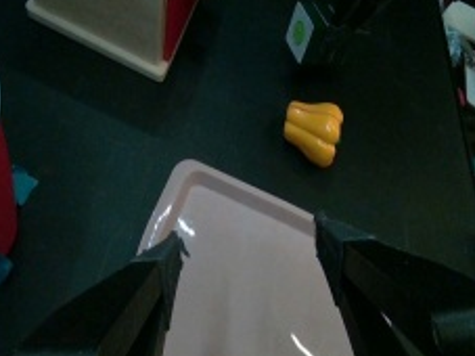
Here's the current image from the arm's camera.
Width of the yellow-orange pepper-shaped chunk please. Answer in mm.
56 mm.
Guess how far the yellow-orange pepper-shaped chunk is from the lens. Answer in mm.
340 mm.
